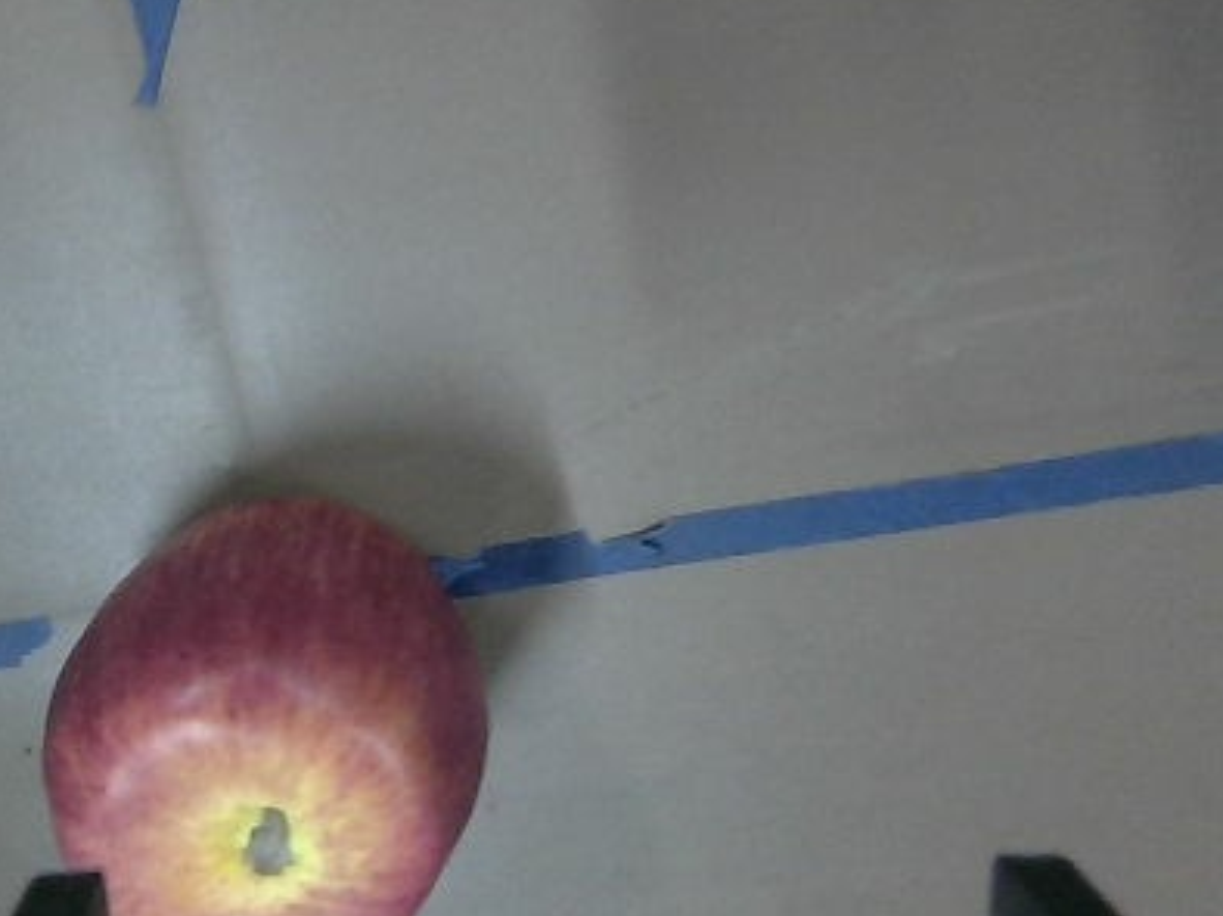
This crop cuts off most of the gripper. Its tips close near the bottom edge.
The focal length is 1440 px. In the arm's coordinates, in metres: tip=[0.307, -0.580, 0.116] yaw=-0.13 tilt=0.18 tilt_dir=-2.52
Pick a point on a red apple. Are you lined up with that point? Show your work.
Red apple: at (265, 734)
Spot straight below the gripper: (576, 541)
Gap right in the image ≈ -0.047 m
Gap up in the image ≈ -0.012 m
Image right, in the arm's axes = (cos(yaw), sin(yaw)) = (cos(-0.13), sin(-0.13)) = (0.992, -0.130)
Image up, in the arm's axes = (-sin(yaw), cos(yaw)) = (0.130, 0.992)
Move = gap right × image right + gap up × image up = -0.047 × (0.992, -0.130) + (-0.012) × (0.130, 0.992) = (-0.048, -0.006) m
Target = tip + move = (0.307, -0.580) + (-0.048, -0.006) = (0.259, -0.586) m
Length of the move = √((-0.048)² + (-0.006)²) = 0.048 m
Lined up (within 0.02 m)? 0.048 ≥ 0.02, so no
